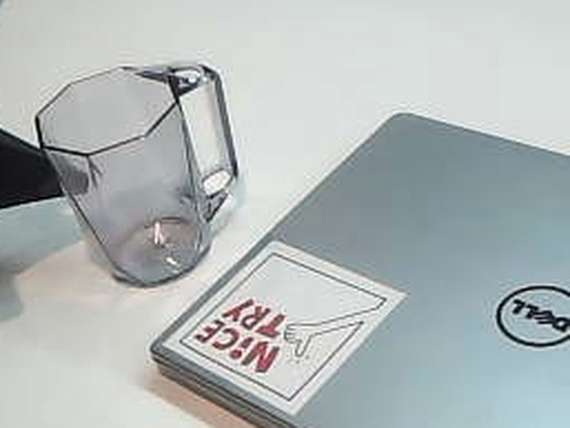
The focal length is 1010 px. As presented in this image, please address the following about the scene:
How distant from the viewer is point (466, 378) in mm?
459

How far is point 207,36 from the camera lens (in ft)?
2.614

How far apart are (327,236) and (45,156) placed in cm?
16.8

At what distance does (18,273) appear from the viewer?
614 millimetres

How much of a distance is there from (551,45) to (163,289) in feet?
1.025

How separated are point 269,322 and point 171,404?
0.214ft

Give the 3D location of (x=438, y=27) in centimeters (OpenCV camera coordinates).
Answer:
(10.9, -13.1, 73.7)

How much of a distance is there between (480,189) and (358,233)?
0.235ft

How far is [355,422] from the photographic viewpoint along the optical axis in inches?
17.75

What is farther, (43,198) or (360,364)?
(43,198)

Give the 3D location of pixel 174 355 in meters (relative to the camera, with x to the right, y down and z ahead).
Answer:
(-0.056, 0.072, 0.506)

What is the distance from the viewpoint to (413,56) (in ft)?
2.346

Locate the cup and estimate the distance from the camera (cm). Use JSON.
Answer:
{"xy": [136, 182], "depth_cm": 54.6}

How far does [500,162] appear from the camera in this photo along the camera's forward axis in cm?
57.1

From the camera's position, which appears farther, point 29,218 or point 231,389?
point 29,218

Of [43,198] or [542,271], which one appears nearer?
[542,271]

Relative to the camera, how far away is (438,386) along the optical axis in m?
0.457

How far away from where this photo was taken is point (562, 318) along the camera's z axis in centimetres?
47.5
